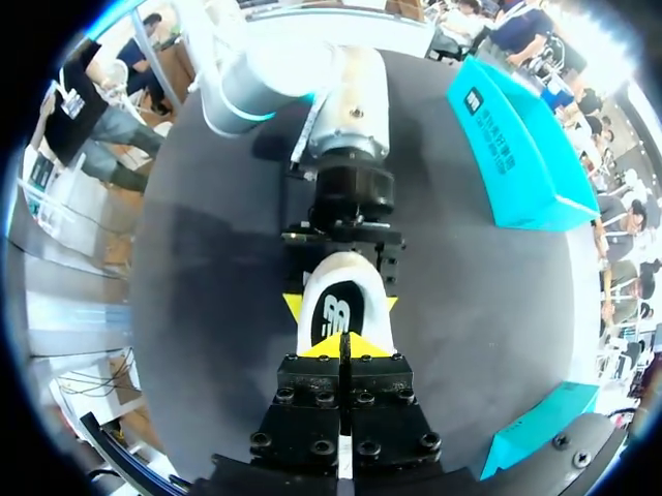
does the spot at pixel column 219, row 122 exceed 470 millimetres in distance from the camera No.
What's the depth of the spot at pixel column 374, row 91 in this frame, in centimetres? In camera coordinates, the spot at pixel column 374, row 91 has a depth of 20.4 centimetres.
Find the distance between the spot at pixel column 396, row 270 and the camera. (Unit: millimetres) Measured from the camera, the spot at pixel column 396, row 270 is 236 millimetres away.
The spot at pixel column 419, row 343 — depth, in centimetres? The distance from the camera to the spot at pixel column 419, row 343 is 26.5 centimetres.
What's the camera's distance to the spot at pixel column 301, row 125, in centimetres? The spot at pixel column 301, row 125 has a depth from the camera of 32.1 centimetres.
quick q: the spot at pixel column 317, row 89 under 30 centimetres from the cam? Yes.
